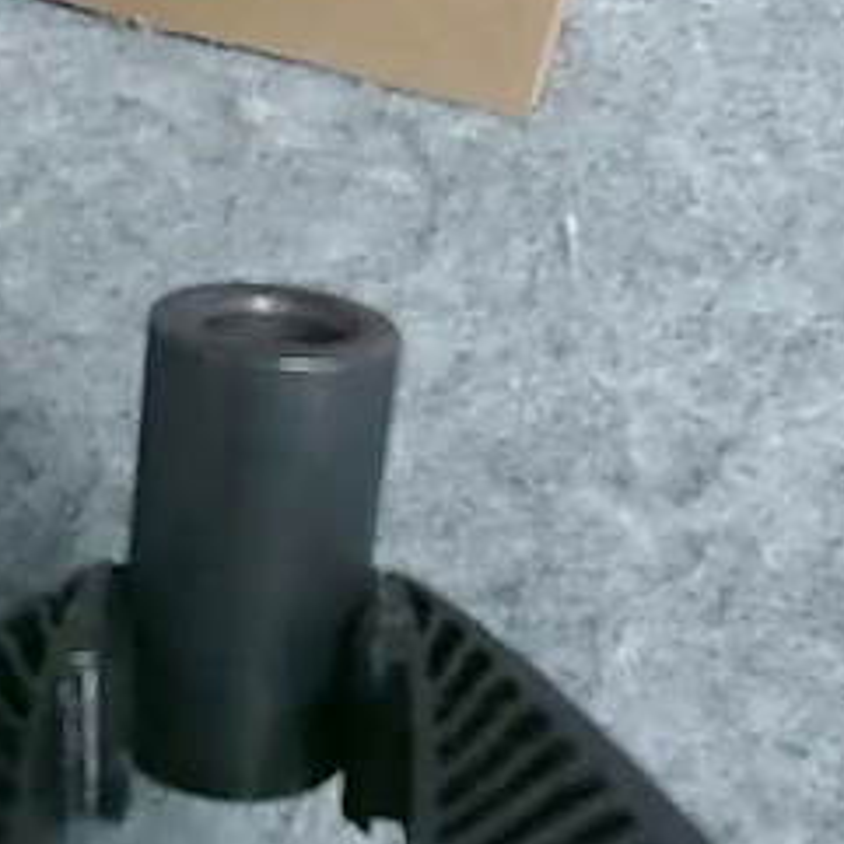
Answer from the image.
Should the black sleeve at pixel [267, 488] be moved right or left so that it lands in the horizontal middle of the photo?

right

Is the black sleeve at pixel [267, 488] wider than a width of 3.4 cm?

No

